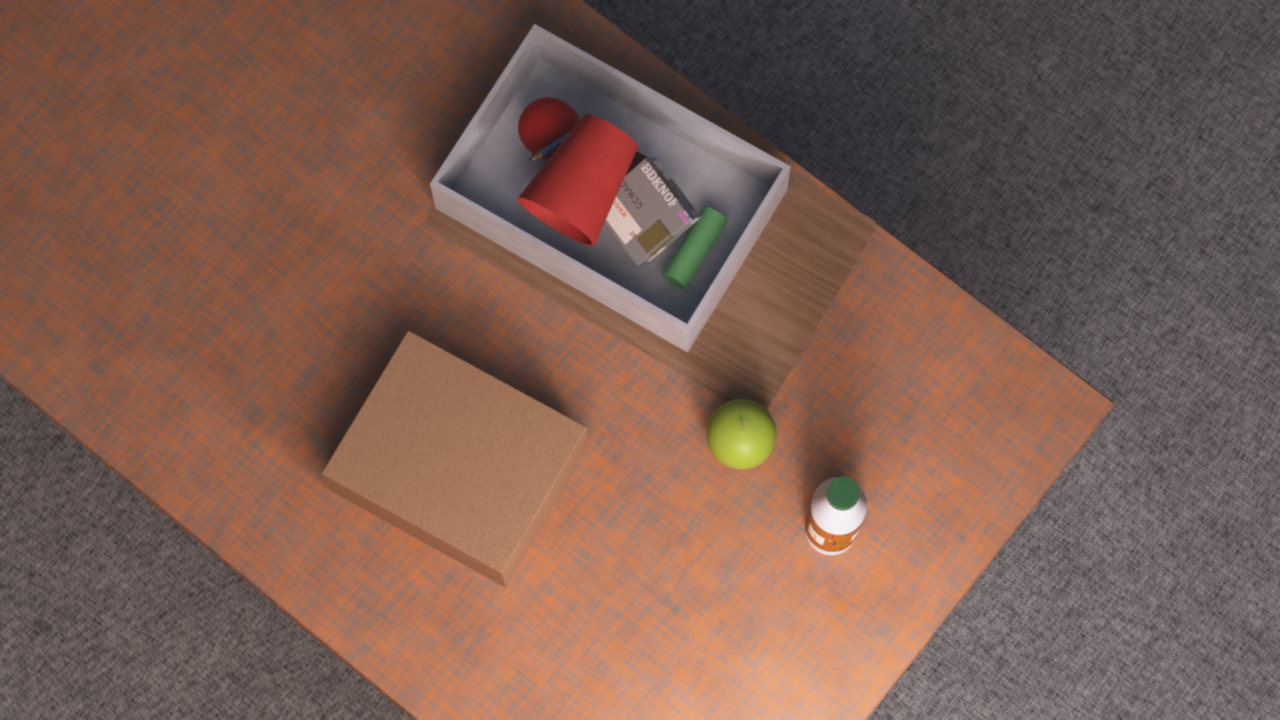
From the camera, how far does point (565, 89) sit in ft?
8.94

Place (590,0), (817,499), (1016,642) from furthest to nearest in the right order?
(590,0) → (1016,642) → (817,499)

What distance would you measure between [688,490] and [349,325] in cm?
38.3

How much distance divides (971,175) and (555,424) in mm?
984

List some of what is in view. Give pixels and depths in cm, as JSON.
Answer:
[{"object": "bottle", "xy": [835, 515], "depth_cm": 246.8}, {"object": "cup", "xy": [581, 180], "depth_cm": 255.9}]

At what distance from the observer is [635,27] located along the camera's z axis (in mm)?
3400

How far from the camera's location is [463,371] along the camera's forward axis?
8.427ft

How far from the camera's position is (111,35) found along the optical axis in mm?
2746

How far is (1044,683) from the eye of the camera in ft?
10.40

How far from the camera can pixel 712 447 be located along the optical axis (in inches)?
101.69

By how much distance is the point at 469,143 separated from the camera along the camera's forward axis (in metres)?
2.66

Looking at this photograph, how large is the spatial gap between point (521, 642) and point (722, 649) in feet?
0.65

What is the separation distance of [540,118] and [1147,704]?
1.10 m

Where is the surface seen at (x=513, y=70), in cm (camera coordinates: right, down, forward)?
(-12.8, -29.3, 266.5)

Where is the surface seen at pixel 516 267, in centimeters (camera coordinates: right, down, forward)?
(-12.6, -9.4, 267.7)

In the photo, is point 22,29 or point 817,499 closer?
point 817,499

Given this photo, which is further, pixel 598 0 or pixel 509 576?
pixel 598 0

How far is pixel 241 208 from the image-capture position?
2695mm
